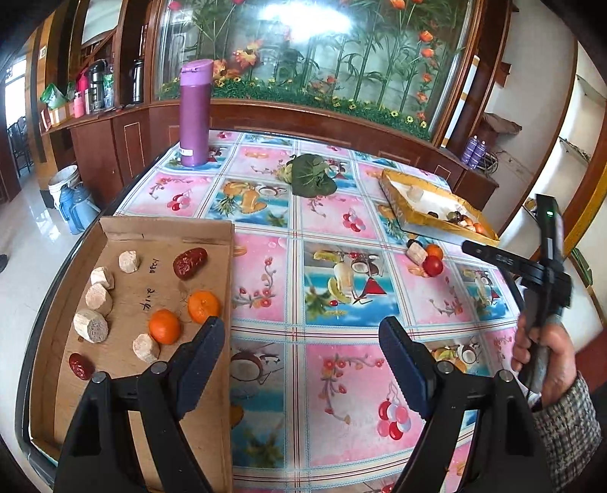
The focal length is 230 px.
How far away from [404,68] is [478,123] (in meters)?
0.63

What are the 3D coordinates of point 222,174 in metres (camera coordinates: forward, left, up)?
(0.411, 0.154, 0.156)

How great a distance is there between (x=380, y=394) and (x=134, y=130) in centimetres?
156.2

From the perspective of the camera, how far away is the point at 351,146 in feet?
4.02

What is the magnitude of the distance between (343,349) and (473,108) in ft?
5.76

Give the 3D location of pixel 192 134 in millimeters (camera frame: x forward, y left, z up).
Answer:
(370, 211, 232)

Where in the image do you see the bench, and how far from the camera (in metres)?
(342,372), 0.207 metres

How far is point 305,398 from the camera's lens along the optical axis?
18.3 centimetres

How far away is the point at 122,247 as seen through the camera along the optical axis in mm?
244

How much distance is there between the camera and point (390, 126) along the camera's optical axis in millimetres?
1174

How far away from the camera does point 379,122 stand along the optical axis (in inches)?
45.54

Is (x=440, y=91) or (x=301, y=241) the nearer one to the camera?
(x=301, y=241)

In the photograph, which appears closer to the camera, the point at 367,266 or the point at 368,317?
the point at 368,317

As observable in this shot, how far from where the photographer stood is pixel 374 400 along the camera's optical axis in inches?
7.46

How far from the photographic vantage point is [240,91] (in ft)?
3.28

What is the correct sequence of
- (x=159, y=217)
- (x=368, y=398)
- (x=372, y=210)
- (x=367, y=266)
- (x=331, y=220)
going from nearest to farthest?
(x=368, y=398) → (x=159, y=217) → (x=367, y=266) → (x=331, y=220) → (x=372, y=210)

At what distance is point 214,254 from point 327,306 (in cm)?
14.8

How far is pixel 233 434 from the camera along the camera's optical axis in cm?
14.7
